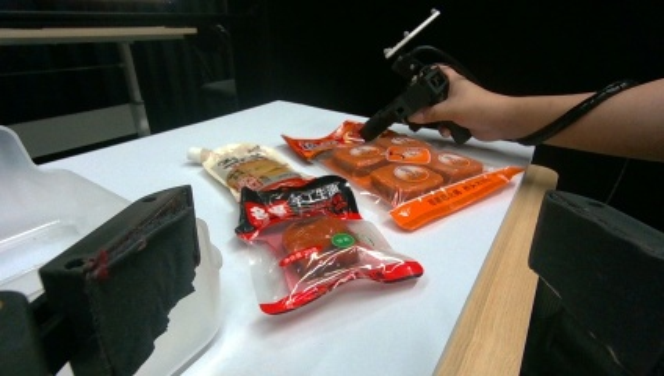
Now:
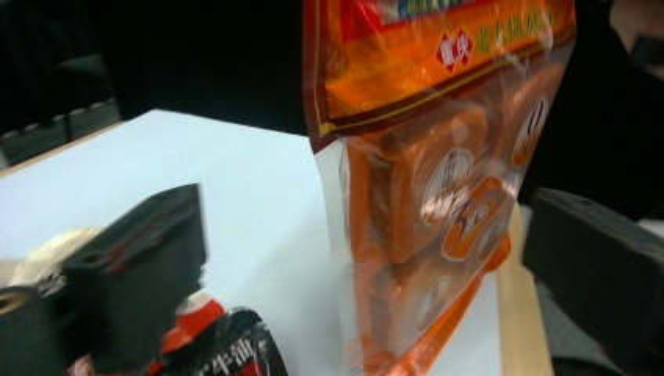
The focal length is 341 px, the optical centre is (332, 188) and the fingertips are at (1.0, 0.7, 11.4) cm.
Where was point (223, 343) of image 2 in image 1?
[322, 185]
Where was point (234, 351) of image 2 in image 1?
[328, 189]
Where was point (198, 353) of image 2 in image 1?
[308, 187]
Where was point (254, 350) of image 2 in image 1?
[340, 189]
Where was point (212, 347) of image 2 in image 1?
[316, 185]
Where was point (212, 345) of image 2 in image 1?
[316, 185]
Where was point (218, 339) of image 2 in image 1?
[319, 183]
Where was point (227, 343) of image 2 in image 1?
[324, 185]
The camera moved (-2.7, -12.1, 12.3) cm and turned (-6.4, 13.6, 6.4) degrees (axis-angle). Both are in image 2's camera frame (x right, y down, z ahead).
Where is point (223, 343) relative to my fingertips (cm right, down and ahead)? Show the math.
Same point in image 1: (322, 185)
Lens distortion: small
Corrected for the turn = (322, 185) rotated by (6.4, -13.6, -6.4) degrees = (236, 152)
Disparity in y = 152 - 343 = -191 px
Pixels from centre = 152 - 188 = -36 px
Depth = (focal length * move down - pixels from centre * move ahead) / disparity = (341 * (-12.1) - (-36) * 12.3) / (-191) = (-4126.1 - (-442.8)) / (-191) = -3683.3 / (-191) = 19.3 cm
Right of the camera = (x - centre x) * depth / focal length = (223 - 332) * 19.3 / 341 = -6.2 cm
Down from the camera = (y - centre y) * depth / focal length = (343 - 188) * 19.3 / 341 = 8.8 cm
Offset = (right, down, depth) - fingertips = (-6.2, 8.8, 19.3) - (1.0, 0.7, 11.4) = (-7.2, 8.1, 7.9) cm
If I closed now, would that point be between the fingertips? no
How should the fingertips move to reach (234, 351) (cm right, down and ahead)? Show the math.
Same point in image 1: (328, 189)
Lens distortion: small
Corrected for the turn = (328, 189) rotated by (6.4, -13.6, -6.4) degrees = (243, 155)
Disparity in y = 155 - 351 = -196 px
Pixels from centre = 155 - 188 = -33 px
Depth = (focal length * move down - pixels from centre * move ahead) / disparity = (341 * (-12.1) - (-33) * 12.3) / (-196) = (-4126.1 - (-405.9)) / (-196) = -3720.2 / (-196) = 19.0 cm
Right of the camera = (x - centre x) * depth / focal length = (234 - 332) * 19.0 / 341 = -5.5 cm
Down from the camera = (y - centre y) * depth / focal length = (351 - 188) * 19.0 / 341 = 9.1 cm
Offset = (right, down, depth) - fingertips = (-5.5, 9.1, 19.0) - (1.0, 0.7, 11.4) = (-6.5, 8.4, 7.6) cm
If I closed now, would that point be between the fingertips? no
